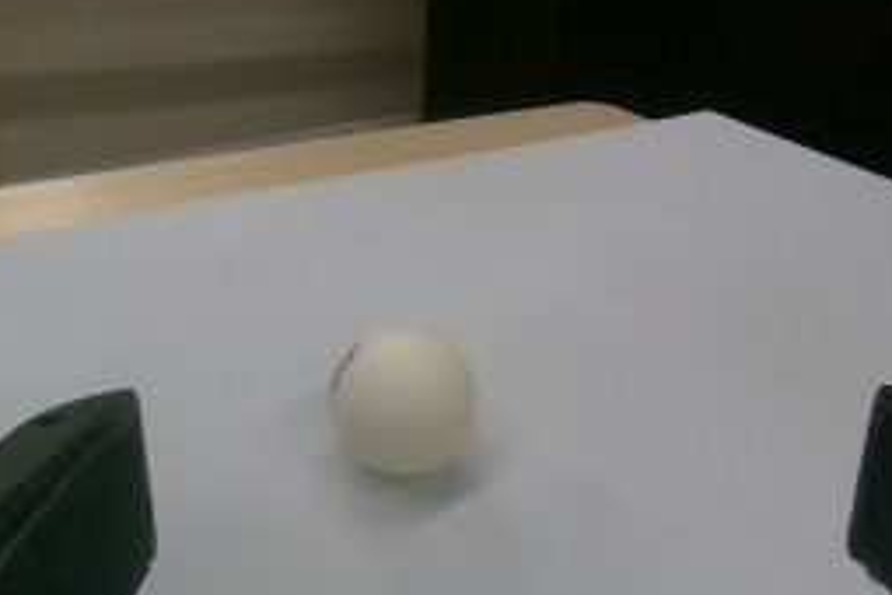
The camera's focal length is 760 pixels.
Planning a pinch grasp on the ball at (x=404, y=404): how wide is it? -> Probably around 3.8 cm.
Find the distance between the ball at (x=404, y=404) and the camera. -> The camera is 19.1 cm from the ball at (x=404, y=404).
